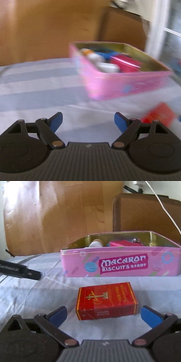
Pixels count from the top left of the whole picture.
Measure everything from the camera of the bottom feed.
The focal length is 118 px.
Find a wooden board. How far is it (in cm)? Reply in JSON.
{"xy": [54, 210], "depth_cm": 47.0}
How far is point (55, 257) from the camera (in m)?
0.489
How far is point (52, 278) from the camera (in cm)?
29.3
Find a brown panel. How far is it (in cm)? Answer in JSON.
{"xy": [148, 211], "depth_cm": 44.3}
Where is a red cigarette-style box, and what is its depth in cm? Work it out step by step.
Pixel: (107, 302)
Edge pixels: (76, 304), (135, 298)
Size in the image = √((135 - 76)² + (304 - 298)²) = 59 px
Real size ≈ 8.6 cm
Distance = focal length · real size / size in the image = 118 · 8.6 / 59 = 17.2 cm
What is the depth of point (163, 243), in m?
0.365
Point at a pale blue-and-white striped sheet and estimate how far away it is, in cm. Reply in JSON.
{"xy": [23, 297], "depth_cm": 22.6}
